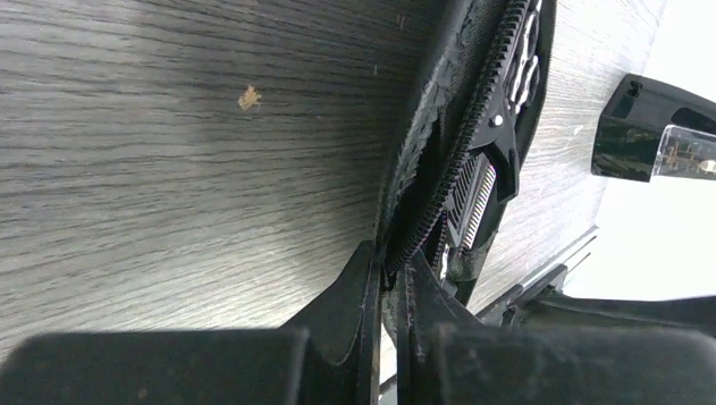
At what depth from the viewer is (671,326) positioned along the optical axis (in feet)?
0.475

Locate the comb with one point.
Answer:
[471, 195]

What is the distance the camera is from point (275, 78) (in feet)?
0.490

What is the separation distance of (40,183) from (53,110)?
0.052 feet

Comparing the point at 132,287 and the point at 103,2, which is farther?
the point at 132,287

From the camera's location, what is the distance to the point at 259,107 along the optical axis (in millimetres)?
148

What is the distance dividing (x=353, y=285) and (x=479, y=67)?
71 millimetres

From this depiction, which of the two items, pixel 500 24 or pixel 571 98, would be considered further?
pixel 571 98

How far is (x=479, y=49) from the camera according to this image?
13.2 cm

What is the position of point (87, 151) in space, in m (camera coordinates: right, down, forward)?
(-0.061, -0.012, 0.115)

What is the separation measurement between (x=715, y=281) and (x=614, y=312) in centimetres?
66.0

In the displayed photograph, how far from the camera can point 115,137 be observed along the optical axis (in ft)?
0.388

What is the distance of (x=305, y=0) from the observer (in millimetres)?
148

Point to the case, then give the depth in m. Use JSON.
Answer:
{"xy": [446, 87], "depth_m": 0.131}

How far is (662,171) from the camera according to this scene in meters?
0.526

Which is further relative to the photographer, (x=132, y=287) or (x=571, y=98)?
(x=571, y=98)

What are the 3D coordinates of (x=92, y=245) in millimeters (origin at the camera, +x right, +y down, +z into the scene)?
(-64, 10, 123)

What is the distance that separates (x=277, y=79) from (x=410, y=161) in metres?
0.049

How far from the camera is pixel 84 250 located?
122 mm
